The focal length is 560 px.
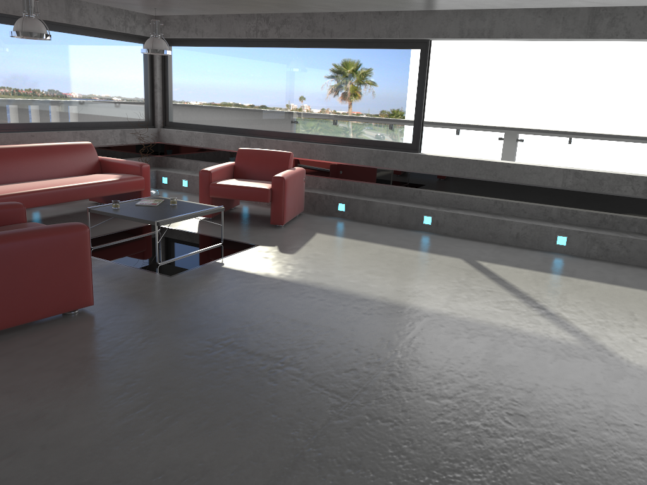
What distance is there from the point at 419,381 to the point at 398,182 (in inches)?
188

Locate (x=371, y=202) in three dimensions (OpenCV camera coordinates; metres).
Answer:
(0.66, -0.55, 7.72)

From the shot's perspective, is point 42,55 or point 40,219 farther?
point 42,55

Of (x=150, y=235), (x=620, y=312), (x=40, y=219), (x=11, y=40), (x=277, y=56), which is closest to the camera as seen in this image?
(x=620, y=312)

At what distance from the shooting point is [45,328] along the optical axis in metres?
3.88

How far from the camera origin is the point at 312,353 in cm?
372

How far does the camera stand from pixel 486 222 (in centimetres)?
704

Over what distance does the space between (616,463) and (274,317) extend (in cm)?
244

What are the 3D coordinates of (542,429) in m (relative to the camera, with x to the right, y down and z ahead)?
(1.17, 1.00, 2.99)

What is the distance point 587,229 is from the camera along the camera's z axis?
261 inches

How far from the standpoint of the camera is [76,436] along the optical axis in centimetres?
272

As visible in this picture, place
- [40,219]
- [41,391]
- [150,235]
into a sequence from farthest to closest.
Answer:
[40,219] → [150,235] → [41,391]

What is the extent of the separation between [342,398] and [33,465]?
1.56 metres

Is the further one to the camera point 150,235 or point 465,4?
point 150,235

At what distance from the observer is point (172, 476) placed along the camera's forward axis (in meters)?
2.47

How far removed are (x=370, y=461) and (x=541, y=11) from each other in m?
5.96

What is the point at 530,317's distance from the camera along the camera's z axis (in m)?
4.57

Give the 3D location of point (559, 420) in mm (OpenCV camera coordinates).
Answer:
(1299, 983, 3084)

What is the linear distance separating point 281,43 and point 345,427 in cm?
686

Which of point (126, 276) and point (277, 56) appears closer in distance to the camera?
point (126, 276)

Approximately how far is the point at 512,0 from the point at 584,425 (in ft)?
13.3

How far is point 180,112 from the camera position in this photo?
31.8ft

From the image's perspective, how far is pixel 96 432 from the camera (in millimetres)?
2753
